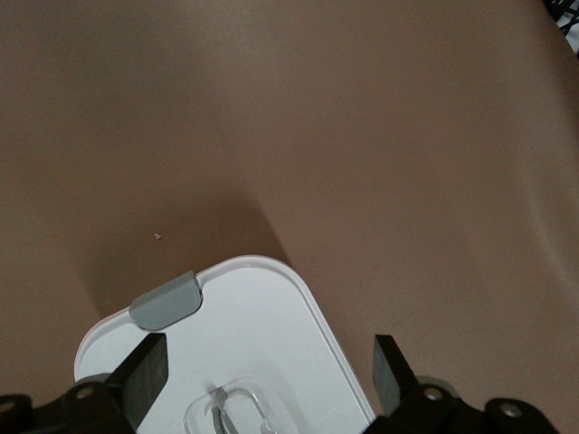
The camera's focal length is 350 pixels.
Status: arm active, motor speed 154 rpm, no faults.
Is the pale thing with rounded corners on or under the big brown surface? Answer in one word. On
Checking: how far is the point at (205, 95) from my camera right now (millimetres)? 442 millimetres.
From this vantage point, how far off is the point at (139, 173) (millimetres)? 451 millimetres.
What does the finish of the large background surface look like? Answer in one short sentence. It looks plain and mostly smooth, with soft shading and a slight sheen.
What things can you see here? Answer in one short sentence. There is a white lid with a grey clip, a clear piece with a grey part on it, two black gripper fingers and a brown surface.
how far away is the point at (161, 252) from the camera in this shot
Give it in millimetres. 462 millimetres.
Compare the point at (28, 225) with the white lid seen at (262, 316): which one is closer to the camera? The white lid seen at (262, 316).
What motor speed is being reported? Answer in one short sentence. The reported motor speed is 154 rpm.
